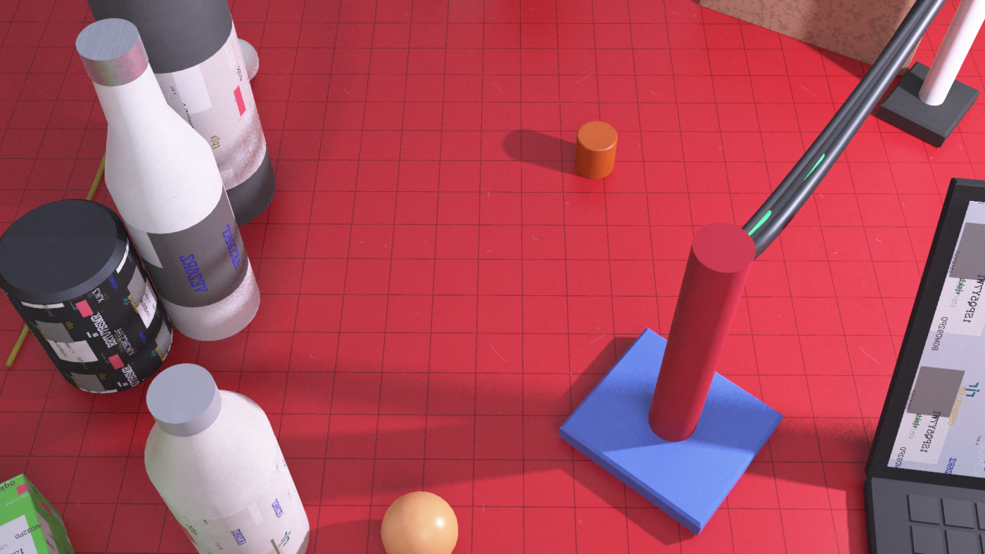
Question: Of the cylinder @ <595, 150> and the ball @ <419, 525>, which lies nearer to the camera?
Answer: the ball

Question: Give me the direct distance from the bottle @ <168, 190> to the cylinder @ <595, 150>.
Answer: ~302 mm

Question: Camera-to-bottle @ <168, 190> range?
Answer: ~556 mm

Question: which one closer to camera, pixel <596, 434> or pixel <336, 211>?
Answer: pixel <596, 434>

Question: quick q: pixel <255, 550> under 1000 mm from the cam?
Answer: yes

Question: How far is the ball @ <419, 525> located from pixel <596, 434>?
Answer: ~124 mm

Question: Where along the depth axis is pixel <593, 349>, counting from the camera?
Answer: ~667 mm

Question: Under 400 mm from the camera, pixel <300, 277>?
Answer: no

